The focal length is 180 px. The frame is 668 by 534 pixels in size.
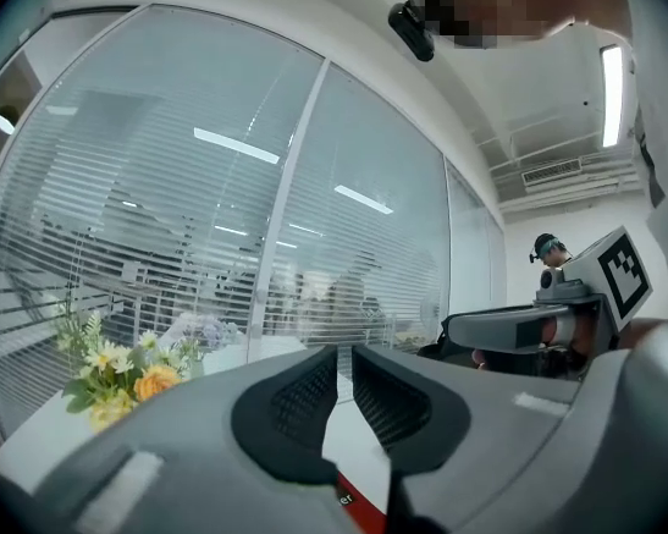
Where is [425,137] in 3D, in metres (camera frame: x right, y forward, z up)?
(0.659, 1.066, 0.934)

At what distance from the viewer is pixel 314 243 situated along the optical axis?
592mm

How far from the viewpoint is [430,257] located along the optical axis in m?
0.94

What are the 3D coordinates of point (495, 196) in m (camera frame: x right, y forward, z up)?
(2.496, 2.166, 1.080)

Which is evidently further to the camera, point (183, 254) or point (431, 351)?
point (431, 351)

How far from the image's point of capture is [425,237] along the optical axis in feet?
3.06

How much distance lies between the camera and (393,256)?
78.6 centimetres

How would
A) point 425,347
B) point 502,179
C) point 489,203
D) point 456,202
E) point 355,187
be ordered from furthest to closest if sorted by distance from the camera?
1. point 502,179
2. point 489,203
3. point 456,202
4. point 425,347
5. point 355,187

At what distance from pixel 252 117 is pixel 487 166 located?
10.966ft

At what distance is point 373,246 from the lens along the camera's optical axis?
72.4cm

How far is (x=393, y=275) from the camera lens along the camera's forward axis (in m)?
0.78

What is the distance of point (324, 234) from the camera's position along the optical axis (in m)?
0.61

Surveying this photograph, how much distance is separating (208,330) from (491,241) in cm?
262.0

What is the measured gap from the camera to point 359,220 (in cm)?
69.6

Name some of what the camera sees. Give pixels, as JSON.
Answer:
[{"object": "red book", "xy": [363, 522]}]

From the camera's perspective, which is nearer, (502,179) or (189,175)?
(189,175)

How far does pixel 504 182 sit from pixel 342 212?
11.201ft

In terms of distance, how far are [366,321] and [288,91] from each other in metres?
0.97
